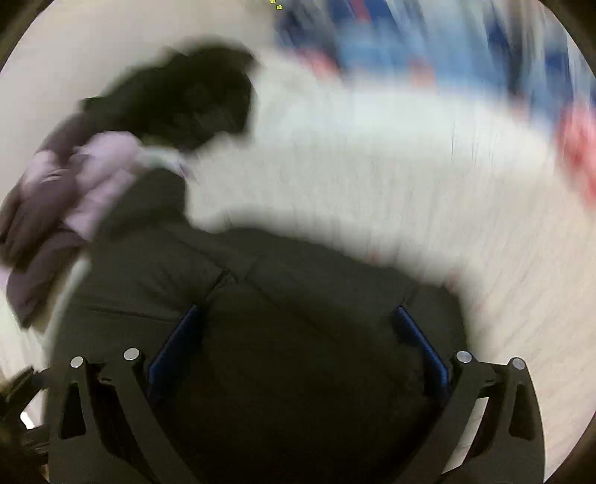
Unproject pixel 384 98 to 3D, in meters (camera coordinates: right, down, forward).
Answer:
(0.238, -0.391, 0.497)

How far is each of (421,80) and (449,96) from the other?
0.137 metres

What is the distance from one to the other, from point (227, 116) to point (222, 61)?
141 millimetres

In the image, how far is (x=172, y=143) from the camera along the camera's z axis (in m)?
0.439

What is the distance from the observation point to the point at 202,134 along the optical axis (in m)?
0.455

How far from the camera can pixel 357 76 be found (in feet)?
1.935

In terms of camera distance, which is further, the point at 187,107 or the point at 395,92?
the point at 395,92

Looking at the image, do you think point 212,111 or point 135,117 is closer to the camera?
point 135,117

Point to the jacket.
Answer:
(282, 335)

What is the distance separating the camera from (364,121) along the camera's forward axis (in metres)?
0.449

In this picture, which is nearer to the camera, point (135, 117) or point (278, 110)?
point (135, 117)

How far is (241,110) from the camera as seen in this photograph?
0.481 metres

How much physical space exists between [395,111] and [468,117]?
0.651 feet

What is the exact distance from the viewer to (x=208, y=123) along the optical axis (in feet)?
1.486

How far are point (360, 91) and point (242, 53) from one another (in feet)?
1.125

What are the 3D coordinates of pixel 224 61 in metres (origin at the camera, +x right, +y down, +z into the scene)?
(-0.164, -0.411, 0.380)

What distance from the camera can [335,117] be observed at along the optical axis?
48.2 cm

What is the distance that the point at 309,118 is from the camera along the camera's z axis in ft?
1.662
